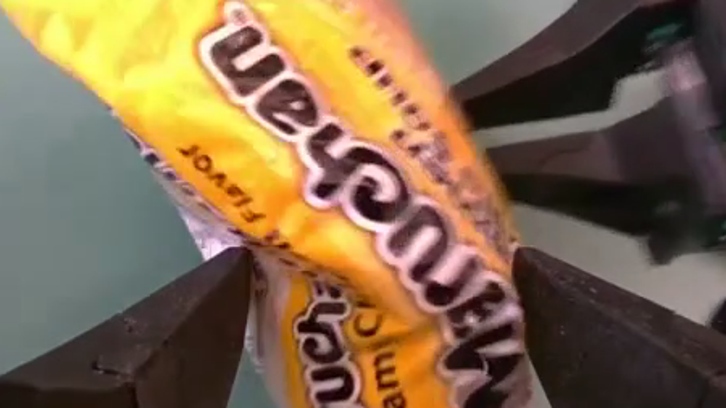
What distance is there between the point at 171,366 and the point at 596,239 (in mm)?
220

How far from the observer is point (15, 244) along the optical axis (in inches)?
4.39

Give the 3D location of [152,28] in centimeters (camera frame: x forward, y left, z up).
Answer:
(8.3, 3.5, 2.9)

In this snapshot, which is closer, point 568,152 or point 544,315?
point 544,315

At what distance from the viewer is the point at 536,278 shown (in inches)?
3.82

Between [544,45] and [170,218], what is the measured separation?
121 mm

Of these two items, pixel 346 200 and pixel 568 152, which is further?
pixel 568 152

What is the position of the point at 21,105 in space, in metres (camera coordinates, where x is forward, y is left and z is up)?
(0.117, 0.080, 0.023)

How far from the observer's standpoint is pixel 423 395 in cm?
9.8

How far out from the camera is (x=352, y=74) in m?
0.095

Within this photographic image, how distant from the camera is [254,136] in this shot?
86 millimetres

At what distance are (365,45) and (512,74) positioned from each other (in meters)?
0.080

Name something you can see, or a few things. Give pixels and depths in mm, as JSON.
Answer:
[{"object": "flat yellow plastic noodle packet", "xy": [347, 191], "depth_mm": 90}]

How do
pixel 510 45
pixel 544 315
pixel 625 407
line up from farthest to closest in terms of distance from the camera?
1. pixel 510 45
2. pixel 544 315
3. pixel 625 407

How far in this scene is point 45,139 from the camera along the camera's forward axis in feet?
0.390

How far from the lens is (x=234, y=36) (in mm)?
87

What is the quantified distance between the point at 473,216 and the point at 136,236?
0.267 ft

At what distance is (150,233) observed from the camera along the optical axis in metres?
0.129
